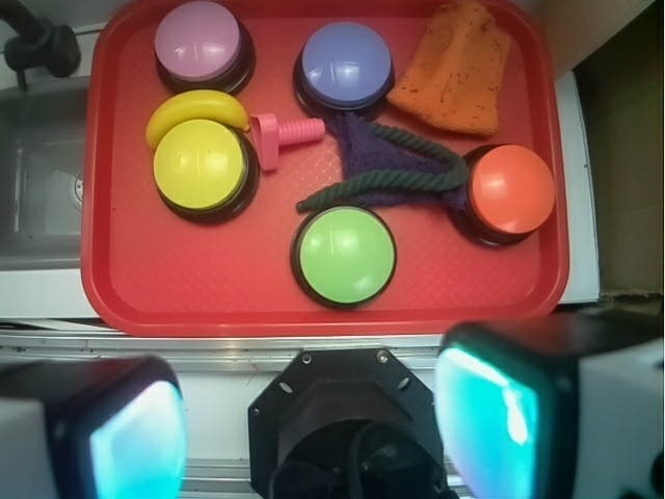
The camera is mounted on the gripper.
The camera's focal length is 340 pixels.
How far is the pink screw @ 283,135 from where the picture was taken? 27.8 cm
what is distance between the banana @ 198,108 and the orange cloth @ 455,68 20.9 cm
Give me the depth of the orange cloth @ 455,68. 26.3 cm
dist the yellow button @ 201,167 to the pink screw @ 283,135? 7.1 cm
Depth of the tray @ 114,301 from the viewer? 29.8 cm
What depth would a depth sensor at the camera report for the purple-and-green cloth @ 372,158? 28.2 cm
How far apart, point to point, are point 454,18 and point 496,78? 6.5 cm
